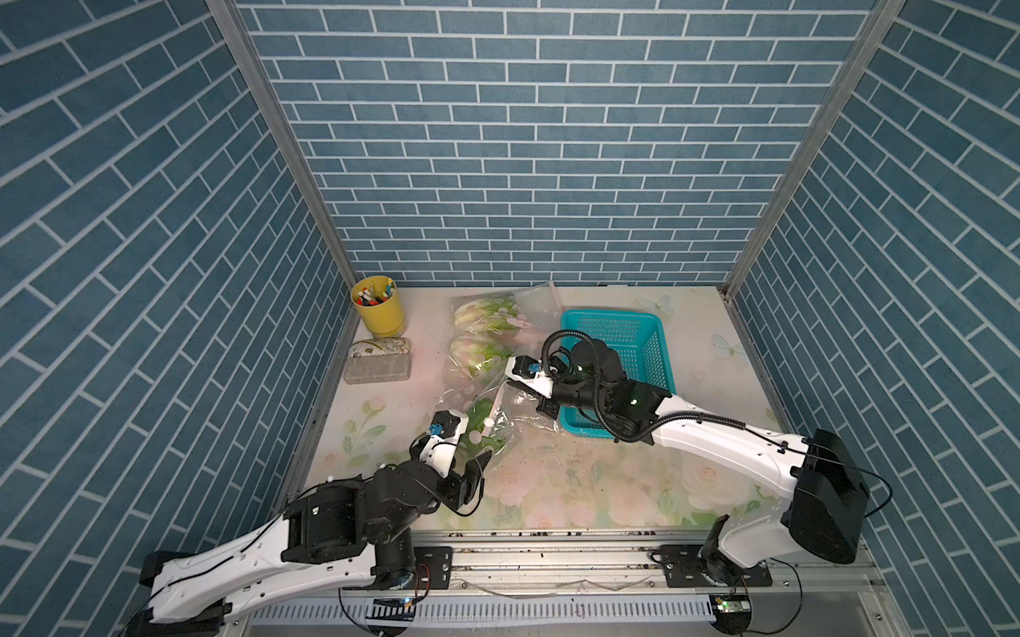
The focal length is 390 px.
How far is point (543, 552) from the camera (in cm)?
77.5
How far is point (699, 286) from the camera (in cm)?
126.4
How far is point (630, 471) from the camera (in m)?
0.883
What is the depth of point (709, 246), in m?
1.152
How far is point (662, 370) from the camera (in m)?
0.947
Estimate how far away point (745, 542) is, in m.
0.590
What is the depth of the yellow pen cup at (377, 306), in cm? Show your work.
Edges: (370, 274), (384, 338)
Physical span: about 17.6 cm
Apparent span = sqrt((384 - 370)^2 + (338 - 274)^2) = 66 px
Depth = focal length * physical span / apparent span = 390 * 17.6 / 66 = 104.0 cm
